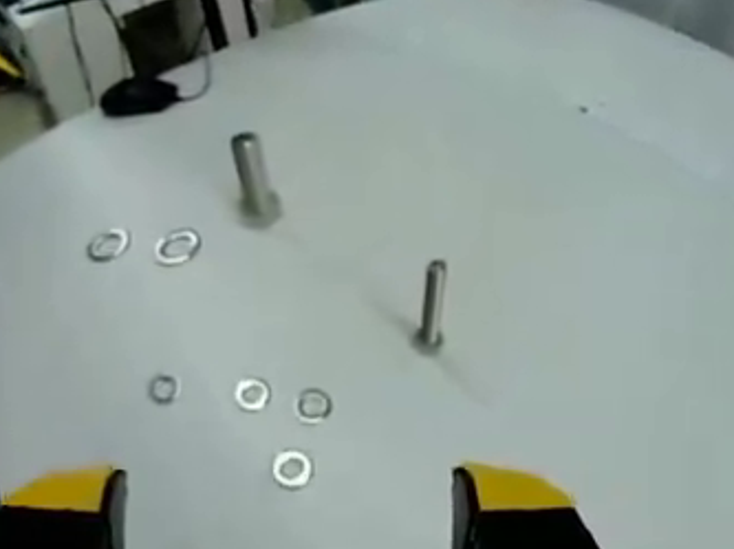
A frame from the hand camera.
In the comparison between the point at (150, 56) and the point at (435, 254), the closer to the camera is the point at (435, 254).
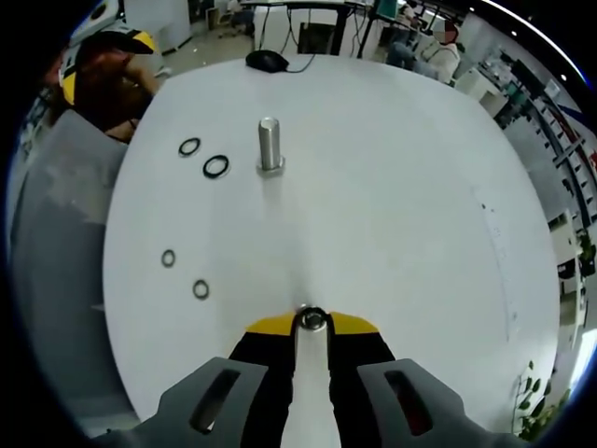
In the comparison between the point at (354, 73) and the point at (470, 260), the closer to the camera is the point at (470, 260).
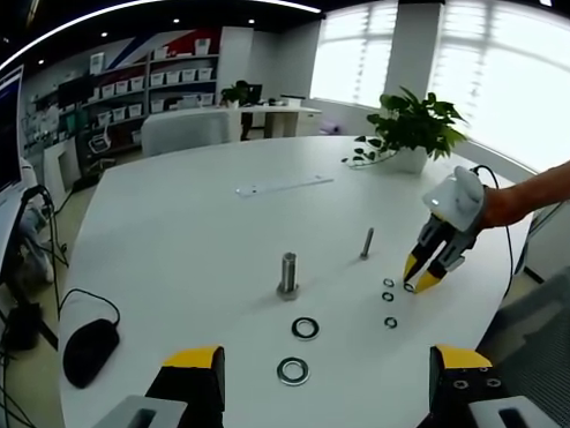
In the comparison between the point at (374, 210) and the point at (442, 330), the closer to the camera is the point at (442, 330).
